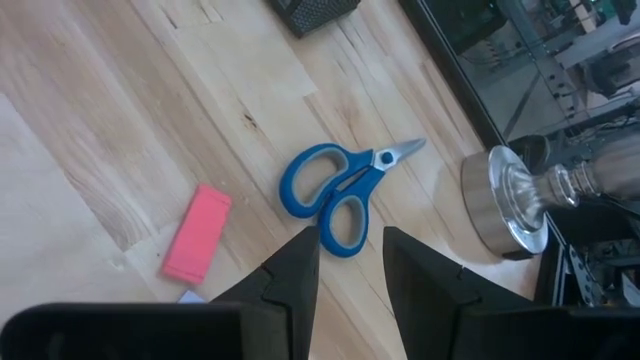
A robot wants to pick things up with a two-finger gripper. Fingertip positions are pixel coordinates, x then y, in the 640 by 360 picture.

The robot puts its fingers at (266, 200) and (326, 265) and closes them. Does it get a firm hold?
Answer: No

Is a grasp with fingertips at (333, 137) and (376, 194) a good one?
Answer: Yes

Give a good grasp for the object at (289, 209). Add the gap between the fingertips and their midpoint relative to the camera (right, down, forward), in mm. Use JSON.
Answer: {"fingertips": [[312, 136], [369, 245]], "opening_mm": 89, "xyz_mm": [14, 7, 234]}

